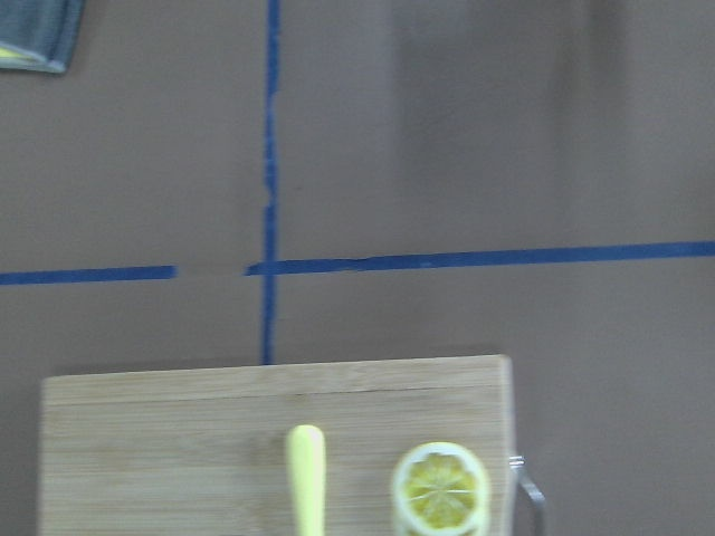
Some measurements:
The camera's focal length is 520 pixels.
nearest pick (the spot at [163, 201], the spot at [365, 475]): the spot at [365, 475]
nearest pick (the spot at [179, 170], the spot at [644, 513]): the spot at [644, 513]
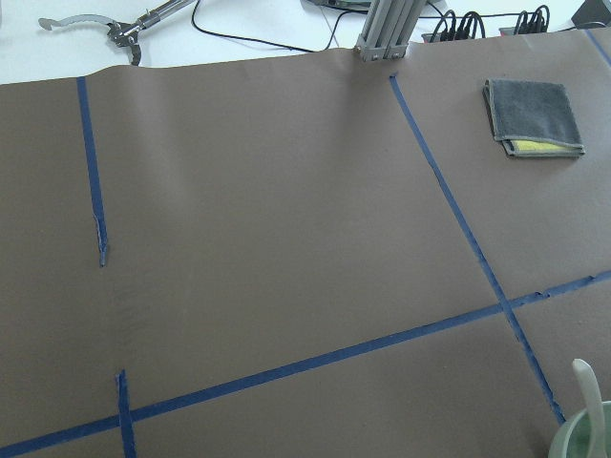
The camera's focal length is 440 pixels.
nearest pick (the spot at [94, 374], the spot at [224, 247]): the spot at [94, 374]
nearest pick (the spot at [505, 82], the spot at [12, 139]): the spot at [12, 139]
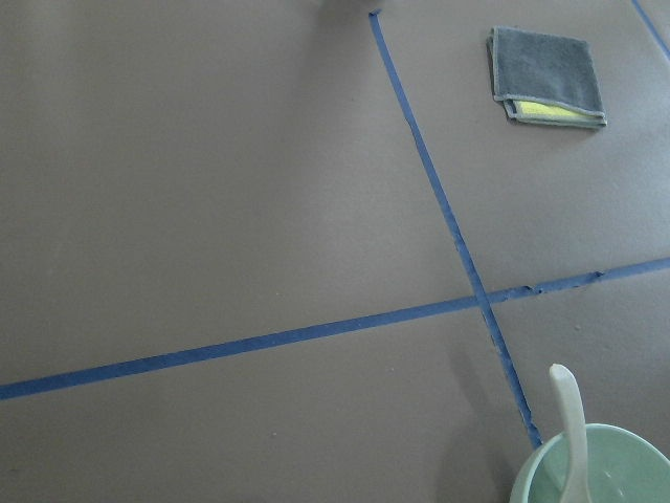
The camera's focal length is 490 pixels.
nearest pick (the spot at [46, 351], the spot at [641, 410]): the spot at [46, 351]
